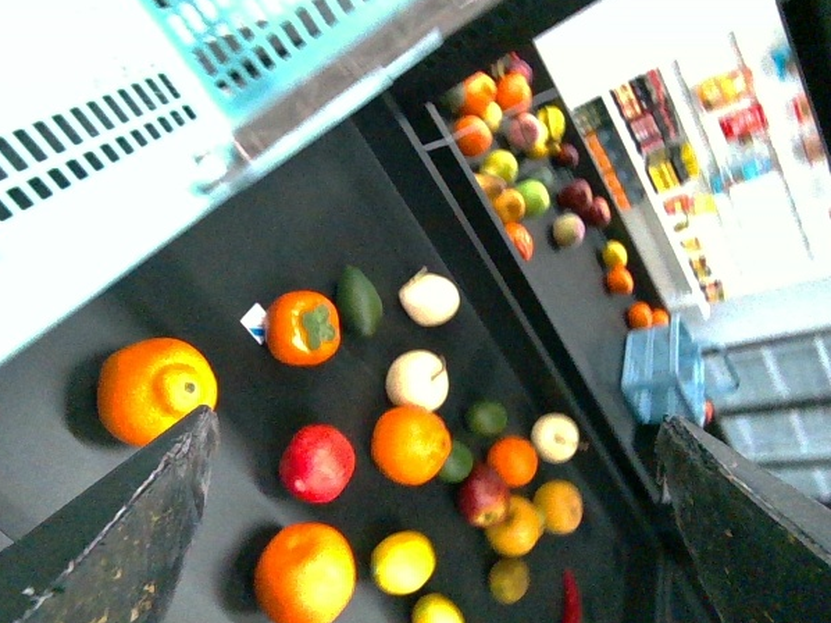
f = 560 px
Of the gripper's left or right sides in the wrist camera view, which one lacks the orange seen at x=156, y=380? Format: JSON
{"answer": "right"}
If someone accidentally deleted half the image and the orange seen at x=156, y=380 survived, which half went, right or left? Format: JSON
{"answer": "right"}
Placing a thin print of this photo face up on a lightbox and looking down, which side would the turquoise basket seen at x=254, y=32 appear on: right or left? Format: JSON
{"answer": "left"}
